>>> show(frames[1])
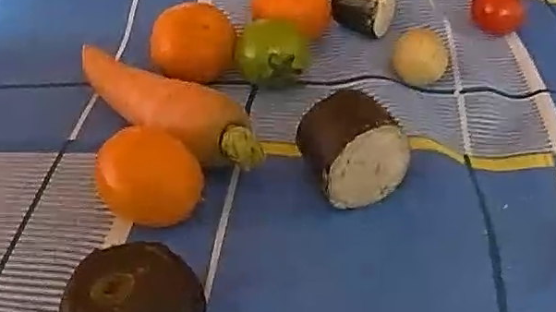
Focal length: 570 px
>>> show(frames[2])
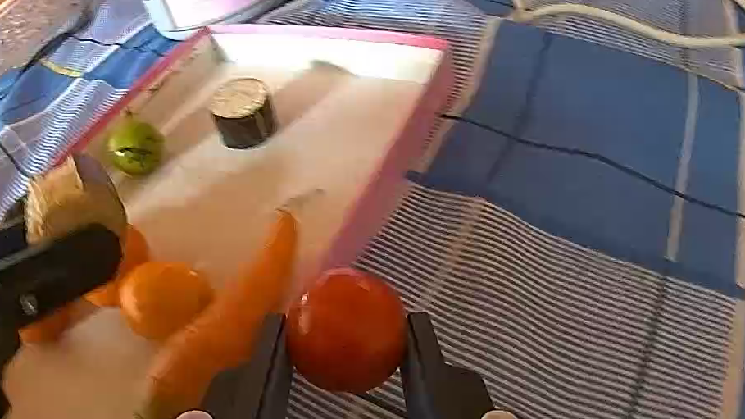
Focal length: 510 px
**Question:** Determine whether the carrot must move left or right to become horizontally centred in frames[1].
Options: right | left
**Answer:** right

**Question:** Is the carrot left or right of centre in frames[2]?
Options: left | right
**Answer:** left

